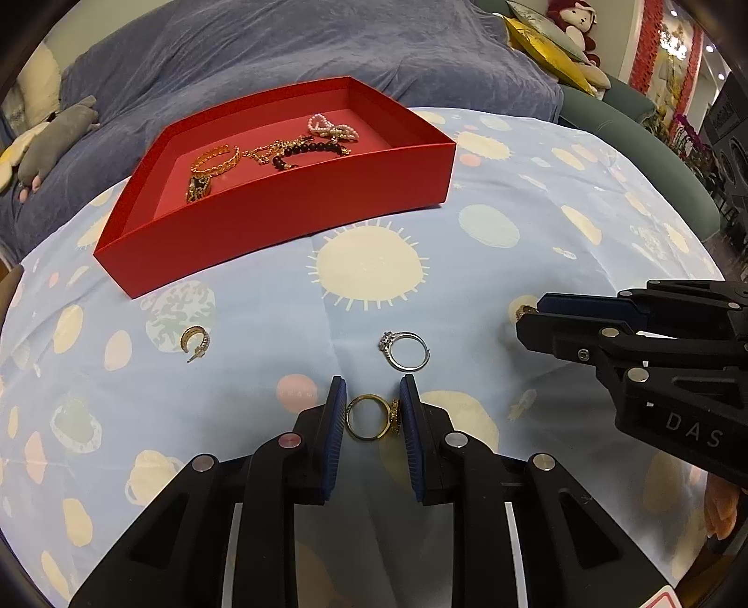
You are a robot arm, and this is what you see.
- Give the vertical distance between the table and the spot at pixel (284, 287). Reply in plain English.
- It's 0.0 centimeters up.
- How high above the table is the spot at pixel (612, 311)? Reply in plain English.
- Its height is 4.6 centimeters.
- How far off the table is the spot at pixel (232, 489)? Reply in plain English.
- It's 4.7 centimeters up.
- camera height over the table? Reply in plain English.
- It's 12.6 centimeters up.
